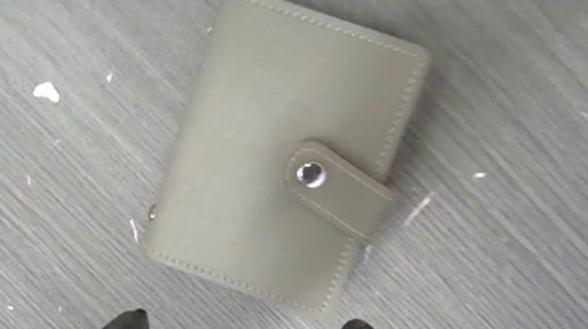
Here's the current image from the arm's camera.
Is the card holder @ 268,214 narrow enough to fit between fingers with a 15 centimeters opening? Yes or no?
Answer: yes
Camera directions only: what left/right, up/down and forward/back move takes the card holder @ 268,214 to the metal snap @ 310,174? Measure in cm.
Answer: right 1.5, up 1.4 and back 0.9
